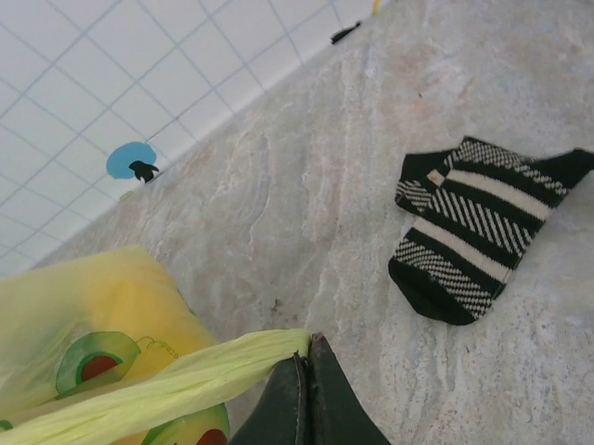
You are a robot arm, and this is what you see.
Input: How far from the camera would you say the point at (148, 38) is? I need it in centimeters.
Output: 47.1 cm
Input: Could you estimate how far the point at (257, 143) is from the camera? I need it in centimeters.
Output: 48.0 cm
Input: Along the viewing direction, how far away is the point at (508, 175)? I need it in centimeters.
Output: 25.7 cm
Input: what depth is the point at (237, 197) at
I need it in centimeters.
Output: 44.7 cm
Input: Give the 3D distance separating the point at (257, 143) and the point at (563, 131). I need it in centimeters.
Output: 33.1 cm
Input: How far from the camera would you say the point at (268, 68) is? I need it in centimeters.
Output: 54.0 cm
